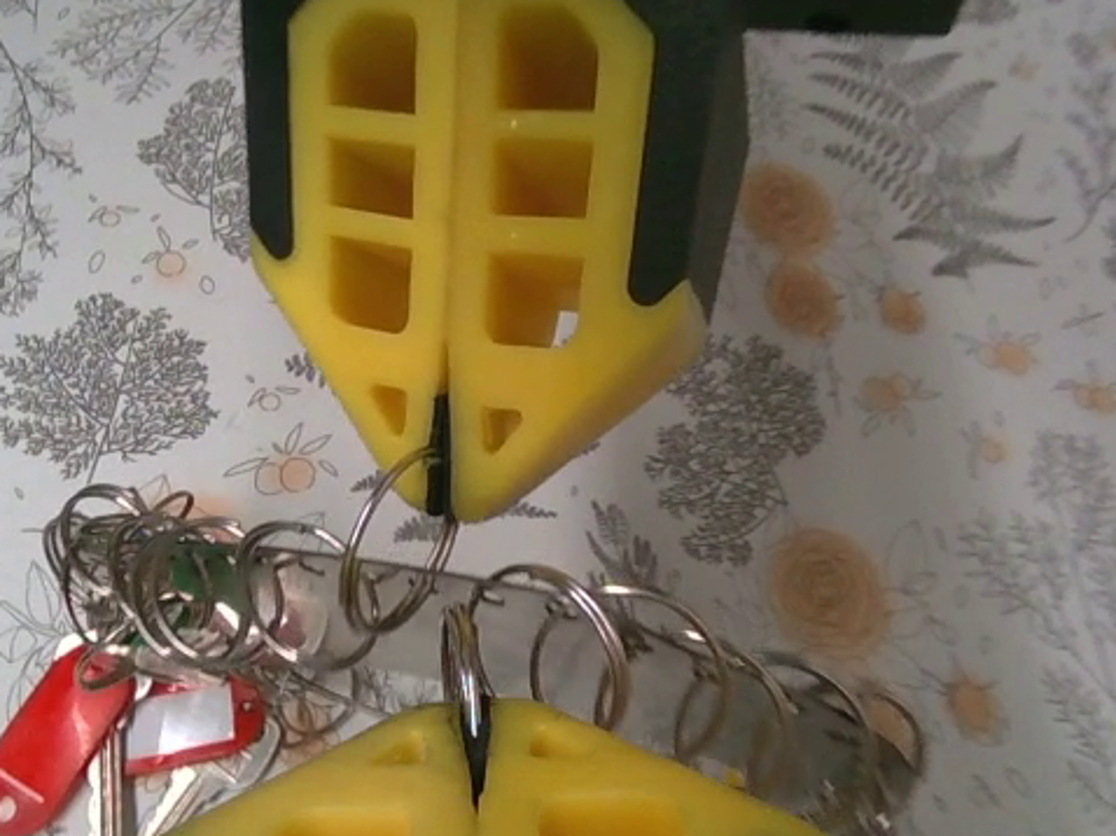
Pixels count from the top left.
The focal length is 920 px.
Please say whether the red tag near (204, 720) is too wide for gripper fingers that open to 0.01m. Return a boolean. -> True
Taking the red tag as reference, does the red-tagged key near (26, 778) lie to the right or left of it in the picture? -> Left.
